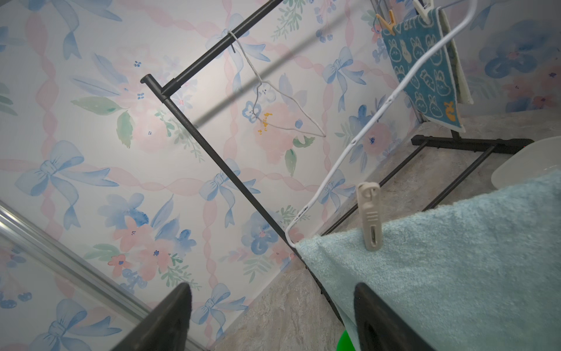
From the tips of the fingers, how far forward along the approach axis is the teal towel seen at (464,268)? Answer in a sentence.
The forward offset of the teal towel seen at (464,268) from the gripper's fingertips along the approach axis is 4.3 cm.
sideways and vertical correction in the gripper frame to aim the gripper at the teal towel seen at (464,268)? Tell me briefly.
You'd move 14.4 cm right and 3.7 cm down.
